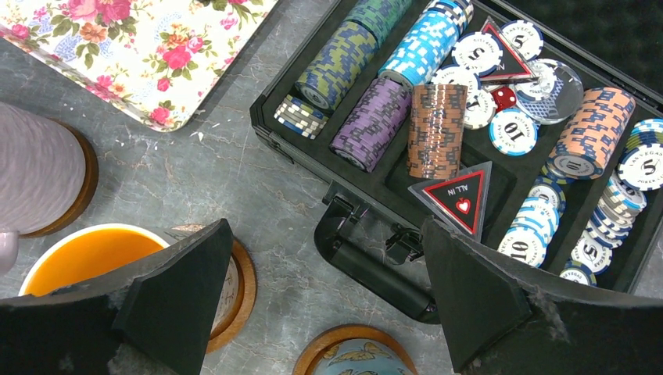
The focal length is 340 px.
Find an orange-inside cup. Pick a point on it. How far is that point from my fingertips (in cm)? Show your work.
Where the fingertips would meet: at (326, 226), depth ≈ 15.0 cm
Orange-inside cup: at (104, 246), depth ≈ 19.8 cm
Ahead = object depth - fingertip depth = 19.8 - 15.0 = 4.8 cm
Right of the fingertips ≈ -13.2 cm
Down from the fingertips ≈ 1.7 cm
Total distance = sqrt(ahead^2 + right^2 + down^2) = sqrt(4.8^2 + (-13.2)^2 + 1.7^2) = 14.1 cm
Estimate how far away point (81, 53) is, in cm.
32.3
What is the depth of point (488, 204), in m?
0.271
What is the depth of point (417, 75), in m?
0.266
